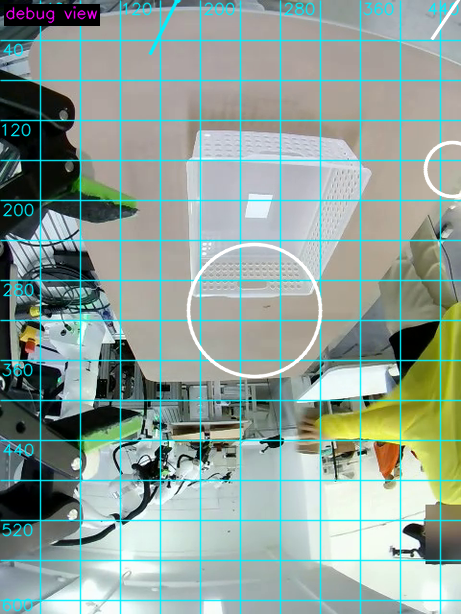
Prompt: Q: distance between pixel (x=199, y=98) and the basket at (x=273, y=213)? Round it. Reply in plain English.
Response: My estimate is 9 inches.

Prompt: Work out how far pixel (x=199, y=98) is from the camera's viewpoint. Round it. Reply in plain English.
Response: Roughly 14 inches.

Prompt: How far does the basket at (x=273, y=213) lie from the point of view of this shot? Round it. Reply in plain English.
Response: The basket at (x=273, y=213) sits about 21 inches away.

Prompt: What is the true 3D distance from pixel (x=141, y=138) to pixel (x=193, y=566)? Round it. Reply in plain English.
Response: About 193 inches, straight-line.

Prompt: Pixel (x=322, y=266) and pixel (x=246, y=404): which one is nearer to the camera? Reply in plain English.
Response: Pixel (x=322, y=266) is in front.

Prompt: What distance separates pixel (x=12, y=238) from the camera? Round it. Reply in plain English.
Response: Depth: 29 inches.

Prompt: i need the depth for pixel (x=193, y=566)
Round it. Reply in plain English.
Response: It's about 144 inches away.

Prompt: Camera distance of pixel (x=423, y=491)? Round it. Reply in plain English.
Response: 148 inches.

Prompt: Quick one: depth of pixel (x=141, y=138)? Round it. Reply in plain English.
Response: About 15 inches.

